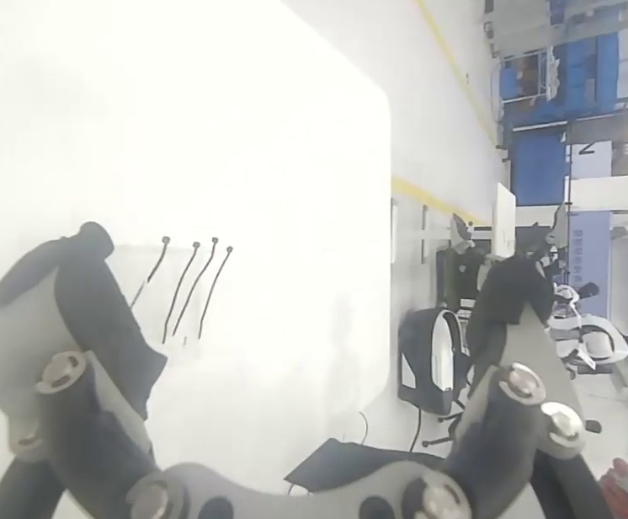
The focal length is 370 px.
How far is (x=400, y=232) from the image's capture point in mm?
2702

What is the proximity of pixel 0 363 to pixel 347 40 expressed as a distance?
2.277 metres

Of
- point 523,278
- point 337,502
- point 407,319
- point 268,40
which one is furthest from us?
point 407,319

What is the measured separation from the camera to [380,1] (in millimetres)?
2329

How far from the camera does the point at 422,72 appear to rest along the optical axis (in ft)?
9.842

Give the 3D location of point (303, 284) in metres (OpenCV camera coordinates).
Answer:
(-0.016, 0.033, 0.514)

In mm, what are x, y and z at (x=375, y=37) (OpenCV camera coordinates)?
(370, -1373, 2280)

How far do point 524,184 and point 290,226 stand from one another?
6.286 m

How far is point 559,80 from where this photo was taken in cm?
499.2

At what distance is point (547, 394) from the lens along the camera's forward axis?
0.084m

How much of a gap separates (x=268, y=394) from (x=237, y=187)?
0.249 metres

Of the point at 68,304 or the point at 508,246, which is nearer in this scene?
the point at 68,304

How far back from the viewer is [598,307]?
17.184ft

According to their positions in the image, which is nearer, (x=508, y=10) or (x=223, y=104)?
(x=223, y=104)

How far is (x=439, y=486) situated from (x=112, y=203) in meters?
0.293

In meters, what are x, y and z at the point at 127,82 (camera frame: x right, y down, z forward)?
(-0.148, -0.141, 0.289)

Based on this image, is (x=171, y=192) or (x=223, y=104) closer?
(x=171, y=192)

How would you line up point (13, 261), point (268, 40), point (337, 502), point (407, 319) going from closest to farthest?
point (337, 502), point (13, 261), point (268, 40), point (407, 319)

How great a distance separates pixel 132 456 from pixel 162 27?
1.158 feet

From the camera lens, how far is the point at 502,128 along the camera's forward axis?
565.6 centimetres

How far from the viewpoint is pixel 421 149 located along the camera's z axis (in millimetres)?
3028

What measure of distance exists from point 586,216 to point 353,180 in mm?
6151

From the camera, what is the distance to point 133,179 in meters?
0.296
